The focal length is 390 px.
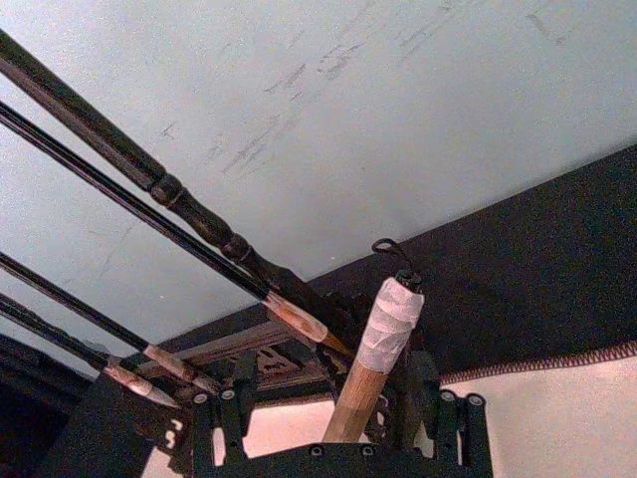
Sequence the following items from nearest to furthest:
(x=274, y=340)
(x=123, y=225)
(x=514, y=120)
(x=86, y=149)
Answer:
(x=274, y=340) < (x=514, y=120) < (x=86, y=149) < (x=123, y=225)

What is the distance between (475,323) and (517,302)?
0.030 meters

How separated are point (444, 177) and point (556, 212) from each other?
0.286ft

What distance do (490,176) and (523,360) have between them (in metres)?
0.152

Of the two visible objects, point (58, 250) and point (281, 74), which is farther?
point (58, 250)

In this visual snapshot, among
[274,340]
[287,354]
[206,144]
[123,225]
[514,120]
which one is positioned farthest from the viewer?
[123,225]

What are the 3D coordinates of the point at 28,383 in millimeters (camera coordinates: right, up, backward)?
(-646, -325, -872)

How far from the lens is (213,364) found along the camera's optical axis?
11.62 inches

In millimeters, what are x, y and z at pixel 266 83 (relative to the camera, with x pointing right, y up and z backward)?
(-38, 120, -299)

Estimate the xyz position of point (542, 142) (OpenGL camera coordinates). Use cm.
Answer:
(16.6, 7.0, -28.4)

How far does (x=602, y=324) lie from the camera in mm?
206

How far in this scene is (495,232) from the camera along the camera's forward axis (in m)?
0.301

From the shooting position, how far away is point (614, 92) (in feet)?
0.822

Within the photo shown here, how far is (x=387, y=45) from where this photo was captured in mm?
260

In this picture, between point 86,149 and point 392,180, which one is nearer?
point 392,180

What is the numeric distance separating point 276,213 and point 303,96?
0.133 meters

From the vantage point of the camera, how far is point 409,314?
0.123 metres

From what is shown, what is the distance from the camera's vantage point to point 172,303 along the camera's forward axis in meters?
0.586

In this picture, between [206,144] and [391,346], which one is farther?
[206,144]

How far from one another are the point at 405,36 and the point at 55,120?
334 millimetres

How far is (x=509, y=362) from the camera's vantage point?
0.229 m

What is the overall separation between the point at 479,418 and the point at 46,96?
0.624 ft

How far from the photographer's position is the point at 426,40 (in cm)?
25.3
